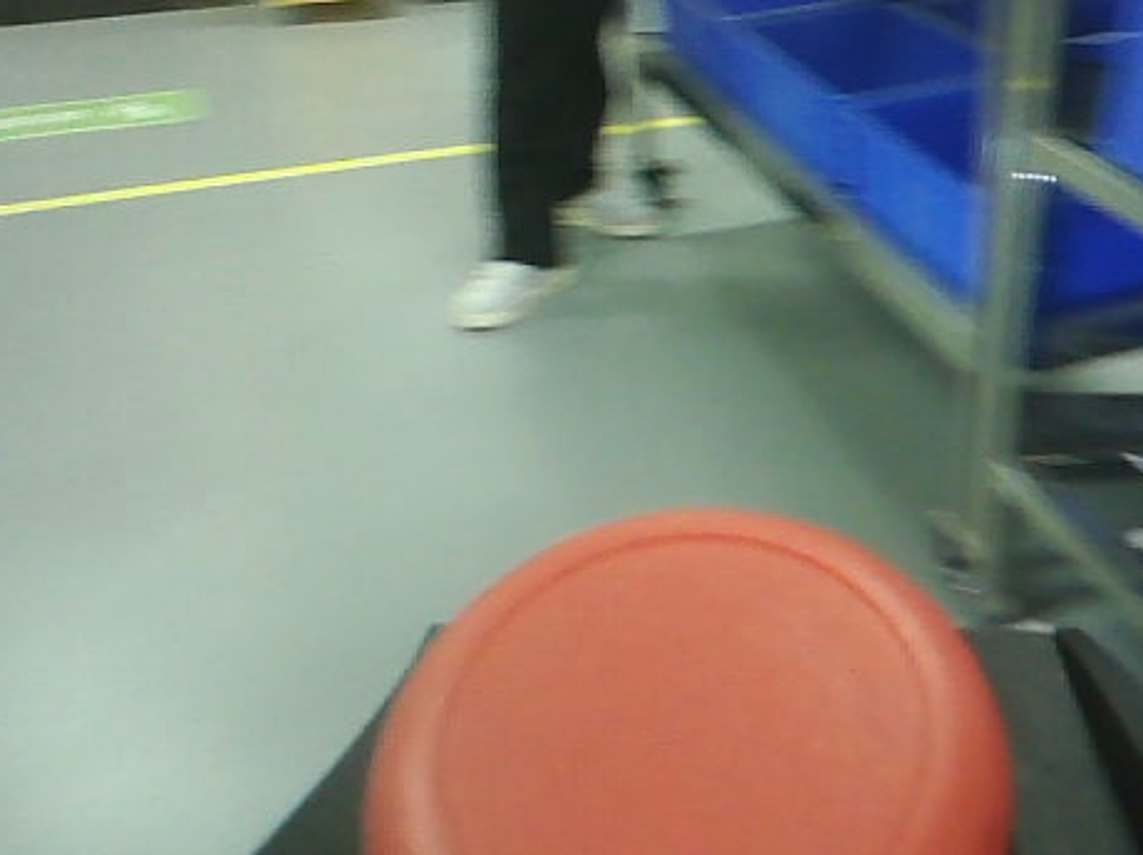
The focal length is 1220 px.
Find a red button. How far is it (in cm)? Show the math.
Position in the image: (690, 767)
Edges: (373, 768), (1007, 768)
Apparent size = 1007 − 373 = 634 px
Actual size ≈ 4.0 cm
Distance from the camera = focal length × actual size / apparent size = 1220 × 4.0 / 634 = 7.7 cm
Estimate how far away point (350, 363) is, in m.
2.086
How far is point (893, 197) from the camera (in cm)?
143.9
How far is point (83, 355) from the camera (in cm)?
209.9
